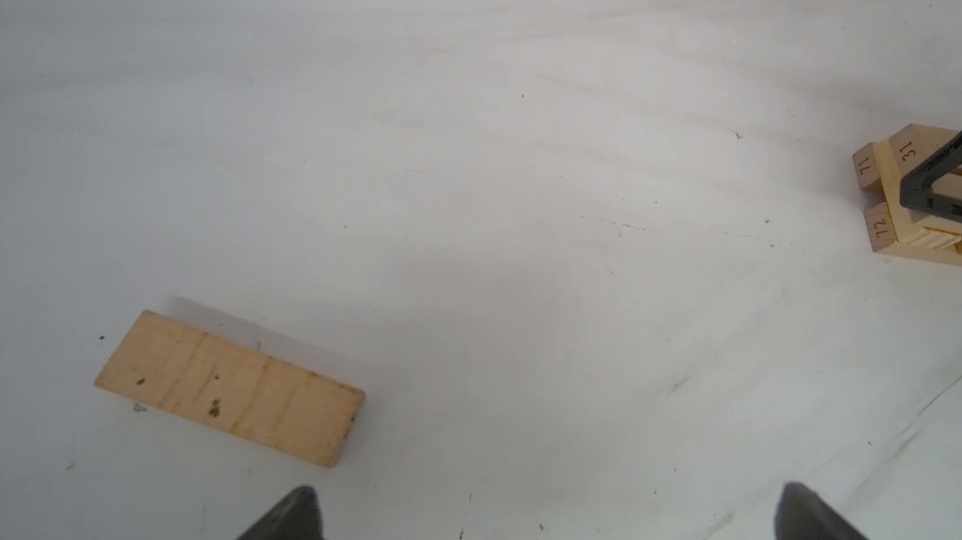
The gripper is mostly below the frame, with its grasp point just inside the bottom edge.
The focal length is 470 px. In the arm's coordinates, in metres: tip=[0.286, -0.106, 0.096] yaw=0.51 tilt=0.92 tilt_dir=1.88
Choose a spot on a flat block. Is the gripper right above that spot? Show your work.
Flat block: pixel (230, 386)
Going straight down, the gripper lands at: (485, 499)
Gap right in the picture ≈ -0.088 m
Gap up in the picture ≈ 0.032 m
Picture right, in the arm's axes = (cos(yaw), sin(yaw)) = (cos(0.51), sin(0.51)) = (0.873, 0.488)
Picture up, in the arm's axes = (-sin(yaw), cos(yaw)) = (-0.488, 0.873)
Move = gap right · picture right + gap up · picture up = -0.088 · (0.873, 0.488) + 0.032 · (-0.488, 0.873) = (-0.092, -0.015) m
Goal = tip + move = (0.286, -0.106) + (-0.092, -0.015) = (0.194, -0.121) m
Length of the move = √((-0.092)² + (-0.015)²) = 0.093 m
Lined up (within 0.02 m)? 0.093 ≥ 0.02, so no
